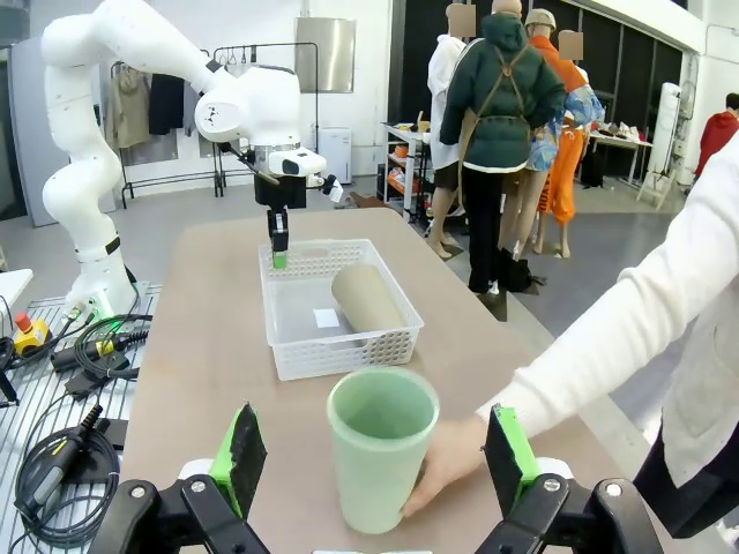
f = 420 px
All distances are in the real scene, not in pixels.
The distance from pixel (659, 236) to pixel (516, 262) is 2.1 m.
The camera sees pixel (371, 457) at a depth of 0.3 m.
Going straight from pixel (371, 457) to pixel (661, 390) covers 2.0 m.
